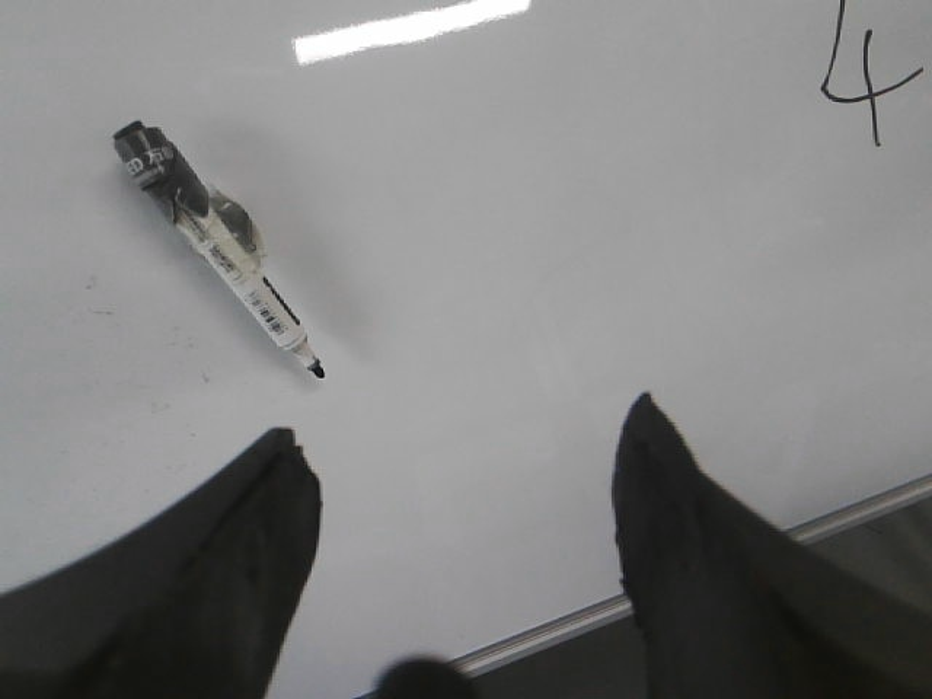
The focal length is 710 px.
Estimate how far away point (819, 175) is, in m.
0.402
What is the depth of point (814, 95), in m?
0.387
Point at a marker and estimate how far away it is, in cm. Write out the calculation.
Pixel: (211, 222)
Edges: (128, 125), (299, 322)
Apparent size = sqrt((299 - 128)**2 + (322 - 125)**2) = 261 px
Actual size ~ 10.6 cm
Distance from the camera = focal length * actual size / apparent size = 710 * 10.6 / 261 = 28.8 cm
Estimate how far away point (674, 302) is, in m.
0.403
